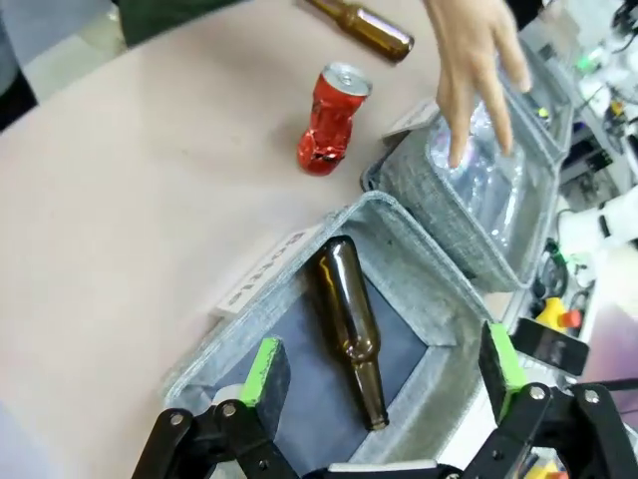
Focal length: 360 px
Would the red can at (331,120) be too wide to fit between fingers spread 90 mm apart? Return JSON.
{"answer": false}
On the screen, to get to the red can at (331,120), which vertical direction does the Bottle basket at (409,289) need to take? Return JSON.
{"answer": "up"}
